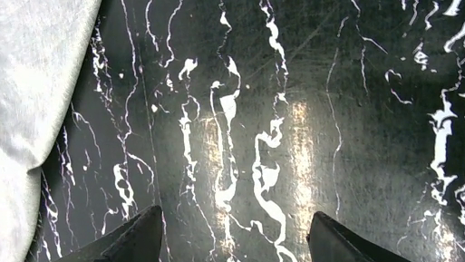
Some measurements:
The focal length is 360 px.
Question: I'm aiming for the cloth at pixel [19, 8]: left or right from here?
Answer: Left

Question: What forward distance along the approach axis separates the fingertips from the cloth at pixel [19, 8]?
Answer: 0.306 m

